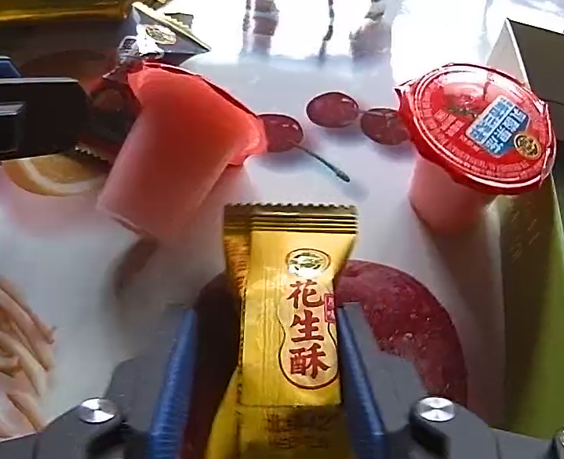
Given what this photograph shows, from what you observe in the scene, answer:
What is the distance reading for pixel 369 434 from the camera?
79 mm

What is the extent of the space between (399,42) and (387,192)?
0.08m

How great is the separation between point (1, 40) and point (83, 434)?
0.20 metres

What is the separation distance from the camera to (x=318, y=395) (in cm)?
10.3

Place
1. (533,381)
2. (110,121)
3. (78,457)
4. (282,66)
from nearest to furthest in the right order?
(78,457) < (533,381) < (110,121) < (282,66)

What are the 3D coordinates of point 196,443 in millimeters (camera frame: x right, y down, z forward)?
(-21, 56, 115)

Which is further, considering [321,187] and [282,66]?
[282,66]

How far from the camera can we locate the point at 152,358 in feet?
0.31

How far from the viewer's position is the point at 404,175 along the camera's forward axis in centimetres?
16.2

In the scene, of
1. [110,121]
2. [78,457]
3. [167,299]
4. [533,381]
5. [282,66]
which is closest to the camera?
[78,457]

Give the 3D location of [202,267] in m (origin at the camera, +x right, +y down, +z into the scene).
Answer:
(-0.023, 0.011, 0.141)

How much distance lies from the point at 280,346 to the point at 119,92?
0.333 ft

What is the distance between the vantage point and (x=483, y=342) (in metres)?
0.13

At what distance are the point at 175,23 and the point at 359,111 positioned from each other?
7.8 cm

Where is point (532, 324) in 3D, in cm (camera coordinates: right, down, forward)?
(6.8, 2.7, 11.7)

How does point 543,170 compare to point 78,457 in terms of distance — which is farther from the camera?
point 543,170

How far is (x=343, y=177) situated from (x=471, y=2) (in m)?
0.15

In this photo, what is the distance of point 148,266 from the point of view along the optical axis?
140 mm

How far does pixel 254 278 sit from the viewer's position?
0.394 feet

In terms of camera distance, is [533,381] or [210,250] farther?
[210,250]

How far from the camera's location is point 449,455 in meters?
0.07

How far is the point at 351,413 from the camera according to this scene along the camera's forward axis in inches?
3.73
